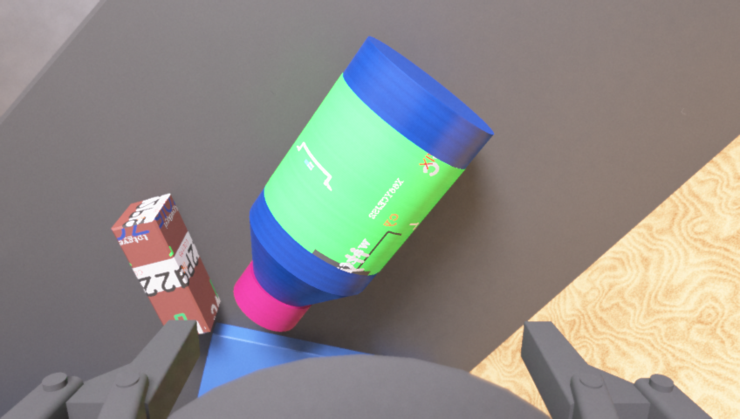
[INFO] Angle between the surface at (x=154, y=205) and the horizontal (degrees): 90
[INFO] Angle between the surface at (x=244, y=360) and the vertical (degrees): 90
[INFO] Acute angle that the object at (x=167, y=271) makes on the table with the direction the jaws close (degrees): 75
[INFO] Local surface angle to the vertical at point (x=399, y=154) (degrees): 86
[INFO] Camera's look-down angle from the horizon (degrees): 64
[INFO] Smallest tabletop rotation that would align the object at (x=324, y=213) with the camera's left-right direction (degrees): 54
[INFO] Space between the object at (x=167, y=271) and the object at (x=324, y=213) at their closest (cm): 2.0
